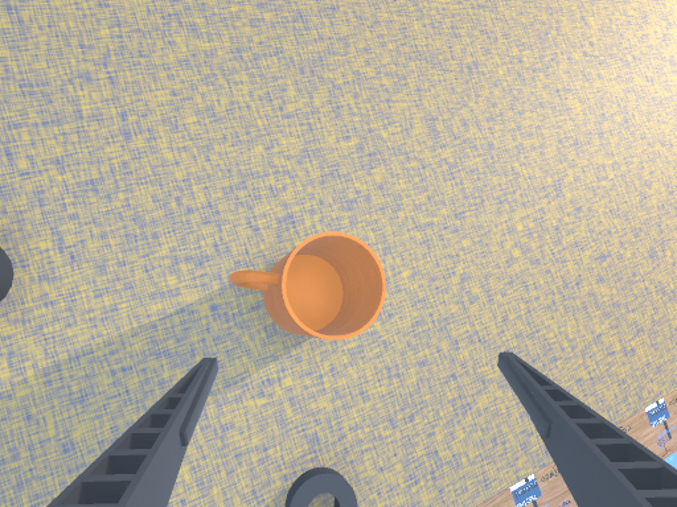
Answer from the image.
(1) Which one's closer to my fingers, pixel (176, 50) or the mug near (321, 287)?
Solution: The mug near (321, 287).
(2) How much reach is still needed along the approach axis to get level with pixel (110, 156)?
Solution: 286 mm.
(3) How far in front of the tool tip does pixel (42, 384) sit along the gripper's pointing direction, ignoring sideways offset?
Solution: 179 mm.
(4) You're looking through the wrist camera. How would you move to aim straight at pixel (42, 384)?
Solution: 253 mm left / 139 mm down.
